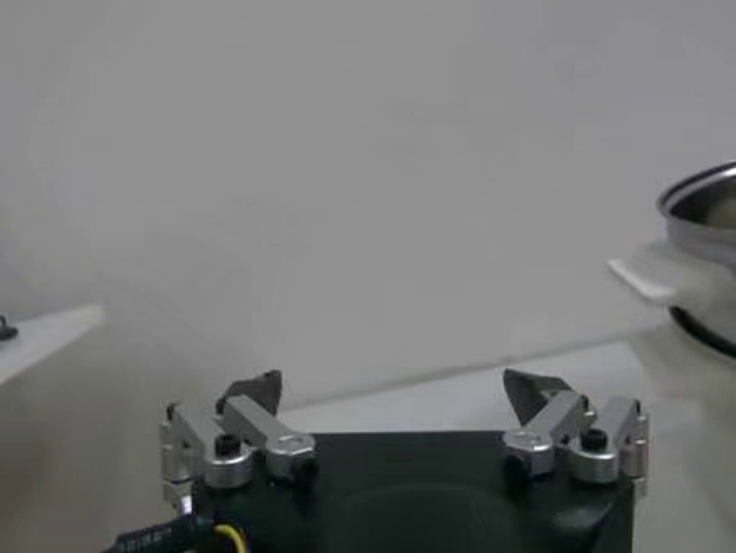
real length of the handle - 2.7 inches
